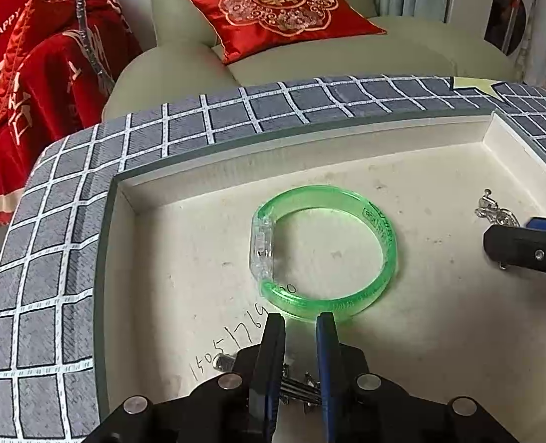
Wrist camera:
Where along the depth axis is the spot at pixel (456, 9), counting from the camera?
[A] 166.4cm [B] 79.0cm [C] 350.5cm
[B] 79.0cm

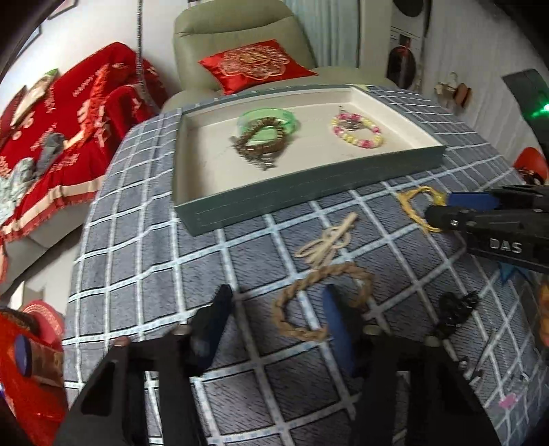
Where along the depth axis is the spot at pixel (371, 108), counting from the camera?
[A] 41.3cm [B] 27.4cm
[B] 27.4cm

